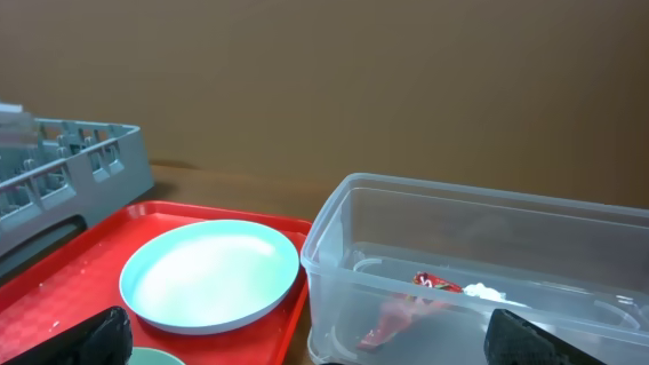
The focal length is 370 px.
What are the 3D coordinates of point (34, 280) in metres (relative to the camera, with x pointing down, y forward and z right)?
(0.103, 0.372, -0.305)

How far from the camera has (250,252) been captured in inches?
17.08

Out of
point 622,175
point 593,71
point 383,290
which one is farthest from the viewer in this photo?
point 622,175

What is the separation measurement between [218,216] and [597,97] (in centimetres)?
52.9

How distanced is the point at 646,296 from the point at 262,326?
370 millimetres

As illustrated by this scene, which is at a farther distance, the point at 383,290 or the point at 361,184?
the point at 361,184

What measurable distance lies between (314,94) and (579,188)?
416 millimetres

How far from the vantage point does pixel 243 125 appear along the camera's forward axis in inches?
25.13

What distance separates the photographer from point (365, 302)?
261mm

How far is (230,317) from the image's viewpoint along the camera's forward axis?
0.338m

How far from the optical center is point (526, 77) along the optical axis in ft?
1.674

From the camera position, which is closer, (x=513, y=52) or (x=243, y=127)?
(x=513, y=52)

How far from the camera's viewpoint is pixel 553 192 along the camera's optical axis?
0.563m

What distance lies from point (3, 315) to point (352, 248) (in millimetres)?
352

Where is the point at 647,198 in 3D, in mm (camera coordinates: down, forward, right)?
(23, 536, 453)

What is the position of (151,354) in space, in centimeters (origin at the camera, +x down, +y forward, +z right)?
(11.8, 24.6, -11.9)

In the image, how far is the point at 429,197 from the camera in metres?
0.393

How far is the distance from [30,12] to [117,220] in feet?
1.544

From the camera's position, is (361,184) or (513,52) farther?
(513,52)

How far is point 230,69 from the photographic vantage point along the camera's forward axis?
60.5 cm

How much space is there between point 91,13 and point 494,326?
0.764 meters

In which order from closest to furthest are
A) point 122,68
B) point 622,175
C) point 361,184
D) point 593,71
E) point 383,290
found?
point 383,290 < point 361,184 < point 593,71 < point 622,175 < point 122,68

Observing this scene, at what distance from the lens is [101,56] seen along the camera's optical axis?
65.2 cm
